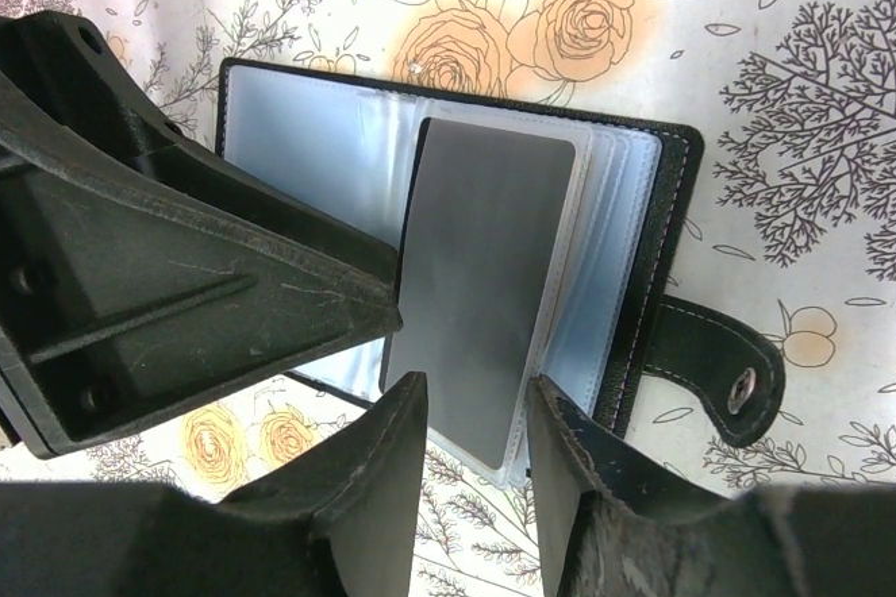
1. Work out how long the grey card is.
3.4 inches
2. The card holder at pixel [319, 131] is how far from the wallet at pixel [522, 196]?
3.2 inches
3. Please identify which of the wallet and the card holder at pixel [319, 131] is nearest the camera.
the wallet
